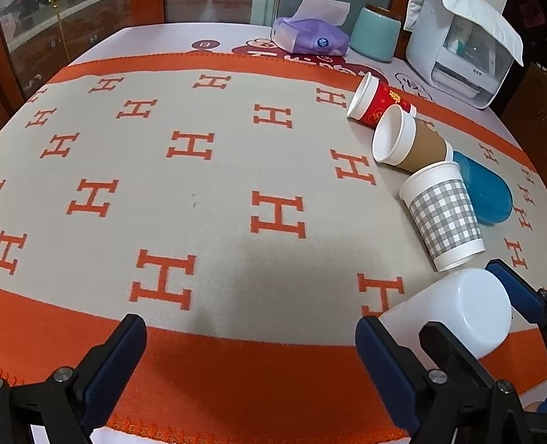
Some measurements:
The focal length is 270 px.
[INFO] pixel 204,204 distance from viewpoint (cm): 22.6
[INFO] pixel 168,152 depth estimate (cm): 25.6
[INFO] distance from camera to pixel 338,383 (cm): 16.1
[INFO] viewer distance to pixel 434,106 (cm): 45.2
[INFO] pixel 215,203 distance from pixel 338,383 (cm): 17.1
[INFO] depth at pixel 215,203 (cm): 22.8
[INFO] pixel 386,239 camera distance (cm): 23.7
